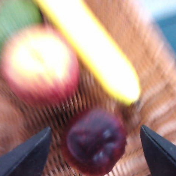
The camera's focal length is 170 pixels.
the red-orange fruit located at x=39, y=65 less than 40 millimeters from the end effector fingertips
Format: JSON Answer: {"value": false}
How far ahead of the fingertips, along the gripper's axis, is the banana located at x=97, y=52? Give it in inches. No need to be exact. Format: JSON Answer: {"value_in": 3}
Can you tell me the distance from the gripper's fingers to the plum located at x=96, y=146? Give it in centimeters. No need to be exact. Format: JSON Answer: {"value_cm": 2}
